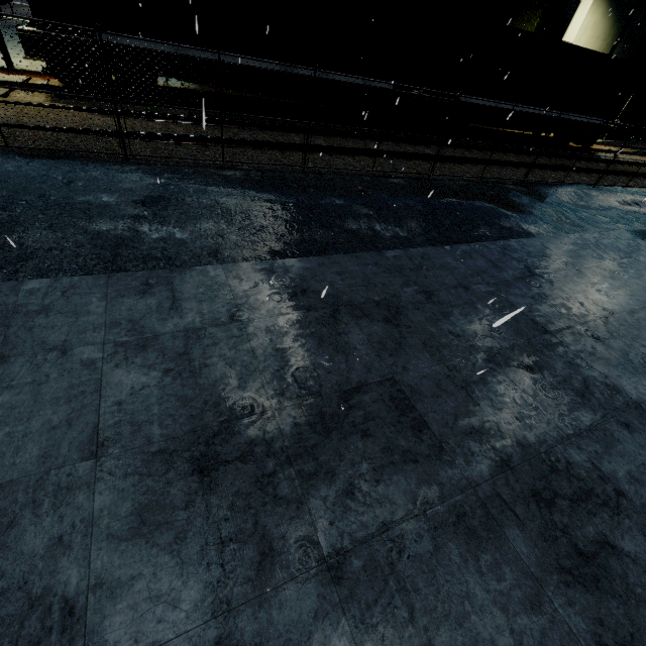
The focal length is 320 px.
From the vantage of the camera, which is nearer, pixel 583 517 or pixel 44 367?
pixel 583 517

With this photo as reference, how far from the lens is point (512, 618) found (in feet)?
7.04

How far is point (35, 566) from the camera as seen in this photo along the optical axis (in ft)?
6.42

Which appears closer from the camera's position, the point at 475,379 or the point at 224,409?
the point at 224,409

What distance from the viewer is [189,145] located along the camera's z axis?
8.16m

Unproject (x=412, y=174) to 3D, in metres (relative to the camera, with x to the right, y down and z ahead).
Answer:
(2.77, -4.61, 10.00)

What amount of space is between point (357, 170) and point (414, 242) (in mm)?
3318

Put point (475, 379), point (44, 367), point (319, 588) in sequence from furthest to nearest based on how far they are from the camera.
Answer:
1. point (475, 379)
2. point (44, 367)
3. point (319, 588)

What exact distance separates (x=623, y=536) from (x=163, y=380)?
13.8 feet

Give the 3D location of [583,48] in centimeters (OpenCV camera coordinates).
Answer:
(1180, -1240, 1461)

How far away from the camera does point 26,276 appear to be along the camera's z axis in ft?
14.5

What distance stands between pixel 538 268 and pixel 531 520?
5.06 metres

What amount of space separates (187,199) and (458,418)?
619 centimetres

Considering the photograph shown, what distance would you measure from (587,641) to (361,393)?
2261mm

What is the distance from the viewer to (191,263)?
5238 mm

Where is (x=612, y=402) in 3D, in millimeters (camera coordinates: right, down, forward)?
(3419, 937, 3818)

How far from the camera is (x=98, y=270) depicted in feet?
15.6

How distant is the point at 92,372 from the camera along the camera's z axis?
2.99 meters

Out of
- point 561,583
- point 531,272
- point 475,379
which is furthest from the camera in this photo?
point 531,272

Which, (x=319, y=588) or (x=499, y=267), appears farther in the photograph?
(x=499, y=267)

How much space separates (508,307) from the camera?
5.00 m

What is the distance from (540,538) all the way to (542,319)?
132 inches

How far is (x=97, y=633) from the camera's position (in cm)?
180
